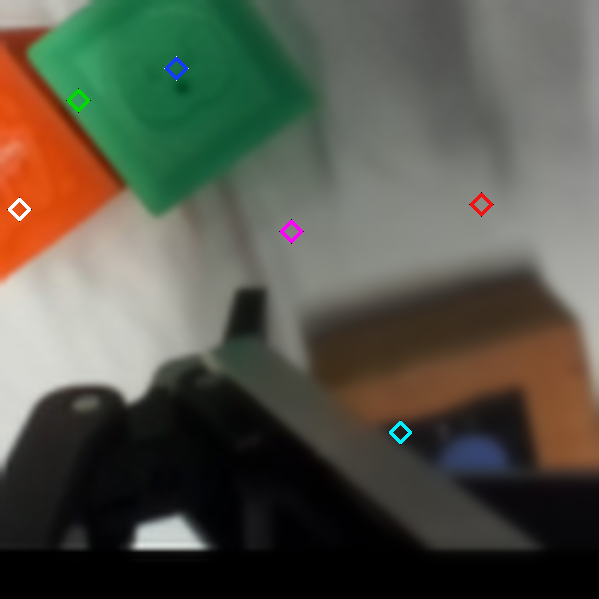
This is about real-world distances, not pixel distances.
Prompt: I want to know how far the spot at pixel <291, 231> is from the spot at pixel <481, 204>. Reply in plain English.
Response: About 68 millimeters apart.

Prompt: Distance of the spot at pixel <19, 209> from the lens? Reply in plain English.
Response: That's 178 millimeters.

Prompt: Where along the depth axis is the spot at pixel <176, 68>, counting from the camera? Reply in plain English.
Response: Depth: 157 millimeters.

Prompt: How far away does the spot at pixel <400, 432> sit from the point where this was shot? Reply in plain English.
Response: 222 millimeters from the camera.

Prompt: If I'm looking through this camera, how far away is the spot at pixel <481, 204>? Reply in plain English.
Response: 227 millimeters from the camera.

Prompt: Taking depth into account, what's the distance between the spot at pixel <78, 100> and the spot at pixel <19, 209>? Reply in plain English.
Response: Straight line: 37 millimeters.

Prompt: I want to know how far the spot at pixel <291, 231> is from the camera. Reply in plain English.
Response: Estimated at 233 millimeters.

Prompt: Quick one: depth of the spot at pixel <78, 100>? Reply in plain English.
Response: Looks like 161 millimeters.

